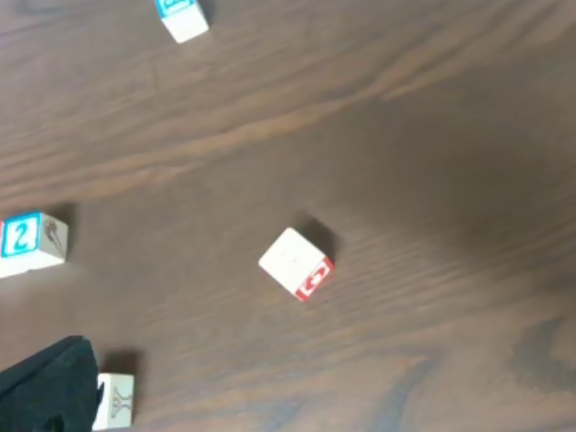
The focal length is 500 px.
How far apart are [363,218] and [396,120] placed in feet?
0.25

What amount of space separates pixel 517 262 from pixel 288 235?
0.14 m

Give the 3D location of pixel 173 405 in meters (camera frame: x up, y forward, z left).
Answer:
(-0.118, 0.322, 0.070)

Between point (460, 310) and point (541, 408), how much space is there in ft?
0.22

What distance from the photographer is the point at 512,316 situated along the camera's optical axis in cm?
28.5

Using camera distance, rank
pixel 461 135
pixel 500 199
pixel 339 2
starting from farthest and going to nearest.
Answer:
pixel 339 2 → pixel 461 135 → pixel 500 199

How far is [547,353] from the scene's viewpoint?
0.27 meters

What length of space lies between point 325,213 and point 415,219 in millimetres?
61

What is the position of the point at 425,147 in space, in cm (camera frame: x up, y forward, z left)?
(4.7, 33.6, -9.5)

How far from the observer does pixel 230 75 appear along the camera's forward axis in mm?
401

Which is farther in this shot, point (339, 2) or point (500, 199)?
point (339, 2)

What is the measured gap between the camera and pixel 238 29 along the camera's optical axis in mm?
416

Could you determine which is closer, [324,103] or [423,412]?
[423,412]

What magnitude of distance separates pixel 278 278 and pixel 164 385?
104 millimetres

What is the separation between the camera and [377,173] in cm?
33.8

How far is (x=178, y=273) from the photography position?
13.88 inches

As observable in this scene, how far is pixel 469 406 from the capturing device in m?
0.28

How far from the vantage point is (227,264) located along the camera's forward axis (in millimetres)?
345

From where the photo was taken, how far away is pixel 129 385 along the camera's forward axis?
32.7 centimetres

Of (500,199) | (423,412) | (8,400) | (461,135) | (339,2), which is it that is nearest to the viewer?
(8,400)

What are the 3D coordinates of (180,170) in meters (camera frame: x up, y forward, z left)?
(0.034, 0.382, 0.080)

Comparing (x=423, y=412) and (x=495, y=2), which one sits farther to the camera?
(x=495, y=2)

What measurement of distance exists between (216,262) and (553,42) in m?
0.29
